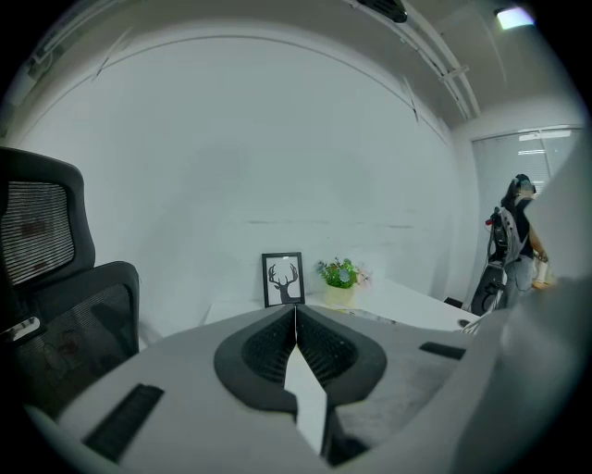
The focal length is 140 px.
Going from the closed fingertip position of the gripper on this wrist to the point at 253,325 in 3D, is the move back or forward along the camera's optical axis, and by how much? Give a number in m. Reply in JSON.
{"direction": "back", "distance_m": 0.036}

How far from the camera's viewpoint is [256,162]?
47.5 cm

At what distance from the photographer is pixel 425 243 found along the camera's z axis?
854 mm

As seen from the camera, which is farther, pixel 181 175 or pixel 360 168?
pixel 360 168

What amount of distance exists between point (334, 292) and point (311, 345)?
0.45 m

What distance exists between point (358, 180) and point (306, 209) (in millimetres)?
312

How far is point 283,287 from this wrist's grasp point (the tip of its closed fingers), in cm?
41.7

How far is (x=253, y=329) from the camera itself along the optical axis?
69 millimetres

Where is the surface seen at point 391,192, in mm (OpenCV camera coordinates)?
(558, -258, 689)

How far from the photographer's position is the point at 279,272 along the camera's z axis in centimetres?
50.9

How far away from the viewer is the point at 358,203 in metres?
0.62

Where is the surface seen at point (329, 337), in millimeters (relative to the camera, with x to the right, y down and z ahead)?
(20, 58, 69)

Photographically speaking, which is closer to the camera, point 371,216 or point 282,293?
point 282,293

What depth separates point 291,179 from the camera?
520 millimetres

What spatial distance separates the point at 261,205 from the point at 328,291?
41.1 cm

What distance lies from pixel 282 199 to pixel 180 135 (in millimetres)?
481

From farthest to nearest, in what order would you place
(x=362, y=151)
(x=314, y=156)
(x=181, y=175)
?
(x=362, y=151) > (x=314, y=156) > (x=181, y=175)

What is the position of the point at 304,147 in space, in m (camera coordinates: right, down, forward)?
(0.042, -0.371, 0.521)

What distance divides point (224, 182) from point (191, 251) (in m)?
0.27

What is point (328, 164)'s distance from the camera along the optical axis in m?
0.56

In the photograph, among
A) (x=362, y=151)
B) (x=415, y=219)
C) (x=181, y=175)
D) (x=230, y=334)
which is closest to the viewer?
(x=230, y=334)

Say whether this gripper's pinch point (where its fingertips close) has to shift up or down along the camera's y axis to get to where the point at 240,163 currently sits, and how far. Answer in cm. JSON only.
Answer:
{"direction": "up", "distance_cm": 32.3}

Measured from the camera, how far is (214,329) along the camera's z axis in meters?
0.07

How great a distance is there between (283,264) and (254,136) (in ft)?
1.66

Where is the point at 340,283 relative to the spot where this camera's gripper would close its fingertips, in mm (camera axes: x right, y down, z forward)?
(161, 118, 372)

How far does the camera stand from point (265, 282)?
48.7cm
